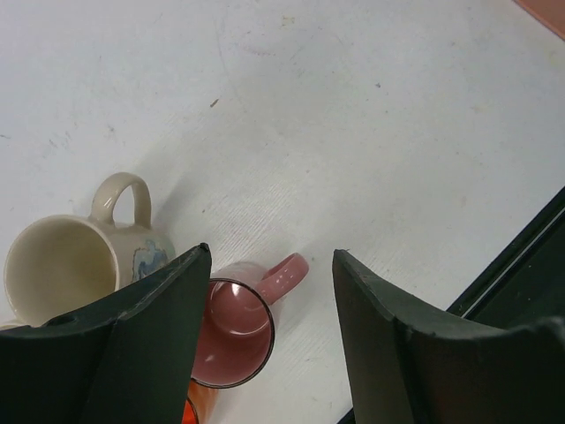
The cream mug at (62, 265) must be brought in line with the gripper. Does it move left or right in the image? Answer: right
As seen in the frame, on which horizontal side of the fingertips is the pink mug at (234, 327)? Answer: left
